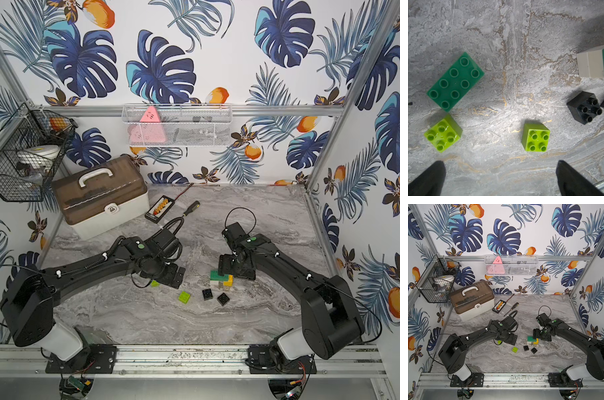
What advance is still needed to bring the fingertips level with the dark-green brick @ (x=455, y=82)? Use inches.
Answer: Around 2.7 inches.
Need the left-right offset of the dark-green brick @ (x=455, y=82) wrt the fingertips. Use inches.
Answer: Left 2.0 inches.
